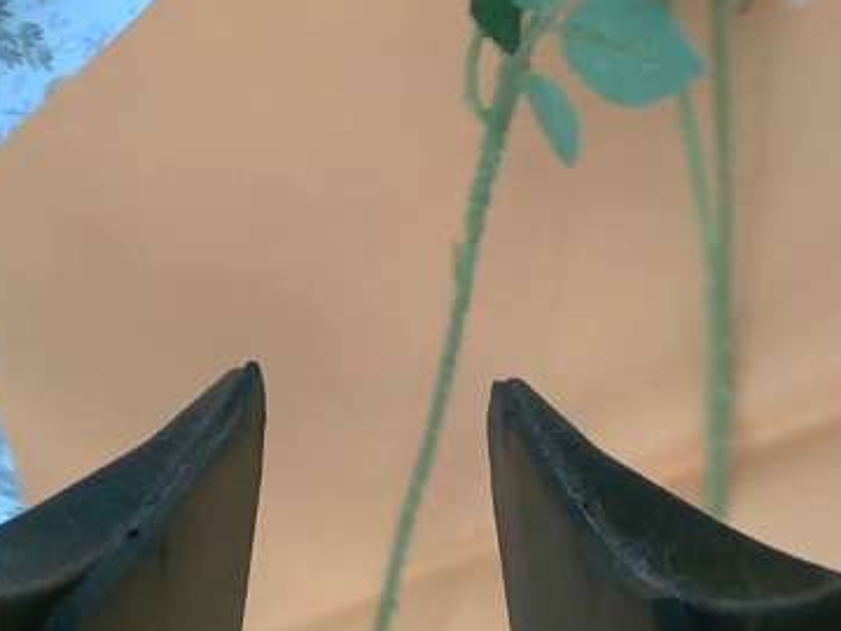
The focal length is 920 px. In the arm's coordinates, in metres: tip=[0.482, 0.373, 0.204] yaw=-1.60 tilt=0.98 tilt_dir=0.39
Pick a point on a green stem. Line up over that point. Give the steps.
Green stem: pixel (508, 87)
Where the gripper would land: (670, 333)
Error right in the image ≈ -0.040 m
Error up in the image ≈ 0.079 m
Image right, in the arm's axes = (cos(yaw), sin(yaw)) = (cos(-1.60), sin(-1.60)) = (-0.029, -1.000)
Image up, in the arm's axes = (-sin(yaw), cos(yaw)) = (1.000, -0.029)
Move = error right × image right + error up × image up = -0.040 × (-0.029, -1.000) + 0.079 × (1.000, -0.029) = (0.080, 0.038) m
New position = tip + move = (0.482, 0.373) + (0.080, 0.038) = (0.562, 0.411) m
Distance to move = √(0.080² + 0.038²) = 0.089 m
Lined up before moving (within 0.02 m)? 0.089 ≥ 0.02, so no
